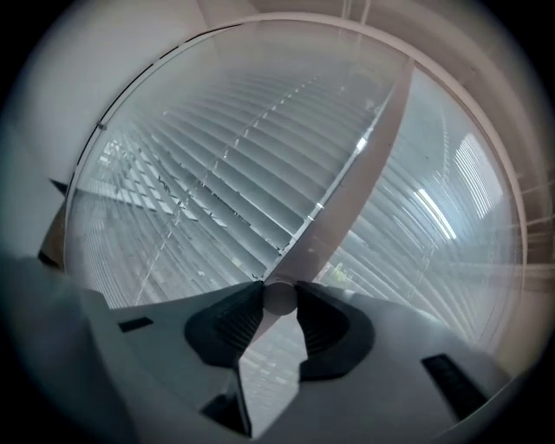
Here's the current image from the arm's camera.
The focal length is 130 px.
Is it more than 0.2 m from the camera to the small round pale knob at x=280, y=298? no
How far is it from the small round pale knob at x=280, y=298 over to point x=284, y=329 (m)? 0.066 m
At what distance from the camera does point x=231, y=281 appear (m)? 0.145 m
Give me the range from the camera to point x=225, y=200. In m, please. 0.159 m
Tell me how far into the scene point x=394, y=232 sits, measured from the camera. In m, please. 0.134 m
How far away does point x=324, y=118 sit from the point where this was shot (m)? 0.163 m
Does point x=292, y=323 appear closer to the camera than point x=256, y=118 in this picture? yes
